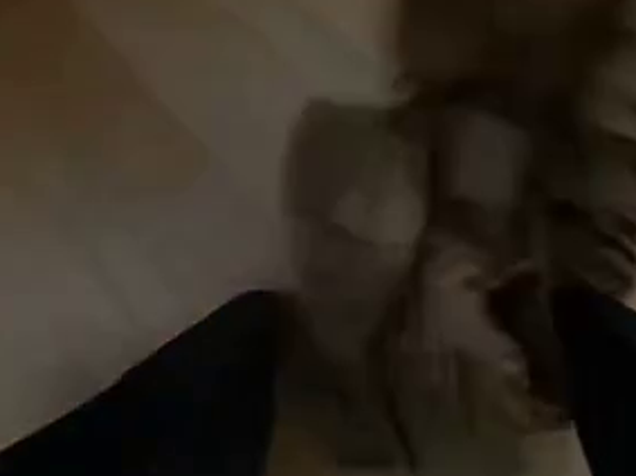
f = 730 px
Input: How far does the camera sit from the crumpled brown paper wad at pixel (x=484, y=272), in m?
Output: 0.098 m
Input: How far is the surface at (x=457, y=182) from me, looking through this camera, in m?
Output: 0.098 m
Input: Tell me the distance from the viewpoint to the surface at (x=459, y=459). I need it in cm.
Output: 10.4 cm
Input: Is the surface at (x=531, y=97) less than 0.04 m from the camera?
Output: nope
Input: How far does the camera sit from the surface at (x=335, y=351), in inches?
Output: 4.0 in
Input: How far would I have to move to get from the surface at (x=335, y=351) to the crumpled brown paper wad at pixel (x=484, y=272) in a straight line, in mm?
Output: 24 mm
